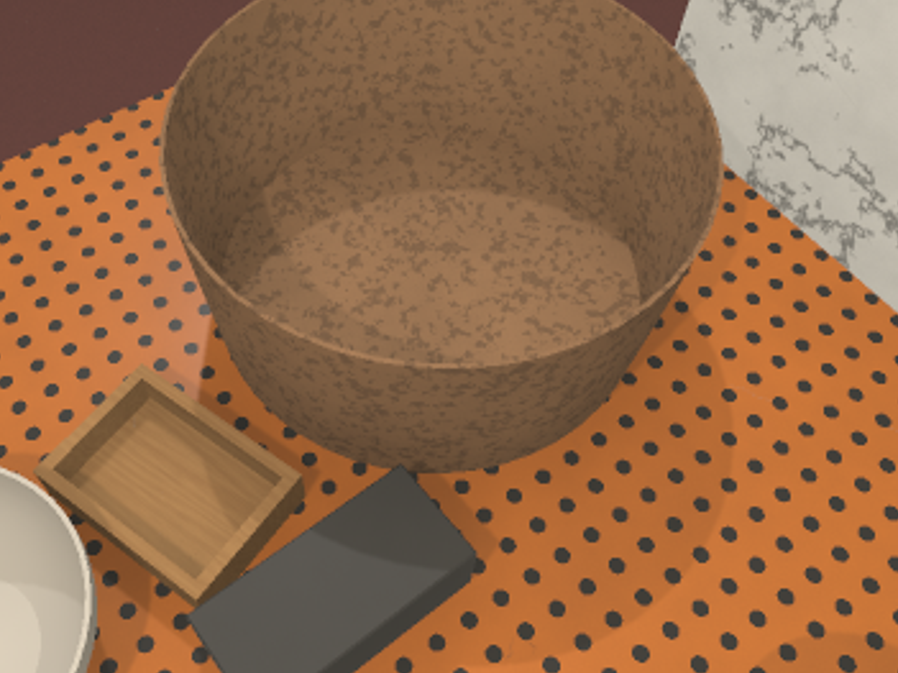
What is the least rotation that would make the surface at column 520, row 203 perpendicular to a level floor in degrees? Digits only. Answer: 90
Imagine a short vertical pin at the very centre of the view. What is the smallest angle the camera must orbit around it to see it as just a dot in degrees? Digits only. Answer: 33
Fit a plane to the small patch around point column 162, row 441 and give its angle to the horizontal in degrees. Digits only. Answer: 0
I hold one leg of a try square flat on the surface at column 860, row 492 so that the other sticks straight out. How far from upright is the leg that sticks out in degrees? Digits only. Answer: 0
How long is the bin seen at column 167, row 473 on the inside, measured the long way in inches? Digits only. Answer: 3
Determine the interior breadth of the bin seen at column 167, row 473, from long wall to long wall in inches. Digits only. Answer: 2
